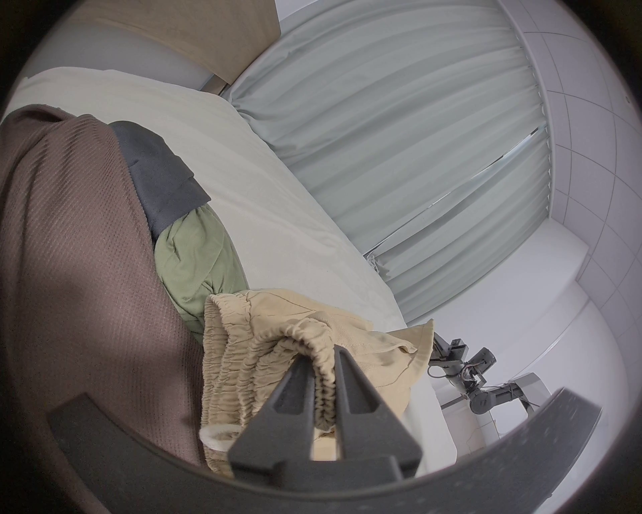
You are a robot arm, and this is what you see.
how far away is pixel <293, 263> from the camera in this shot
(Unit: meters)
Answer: 0.344 m, roughly.
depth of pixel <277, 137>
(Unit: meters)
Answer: Close to 0.830 m.
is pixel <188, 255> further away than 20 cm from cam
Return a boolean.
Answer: False
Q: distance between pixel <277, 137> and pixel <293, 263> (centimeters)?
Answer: It's about 85.7 cm.
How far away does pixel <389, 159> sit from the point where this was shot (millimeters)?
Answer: Depth: 947 mm.
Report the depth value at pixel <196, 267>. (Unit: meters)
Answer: 0.124 m.
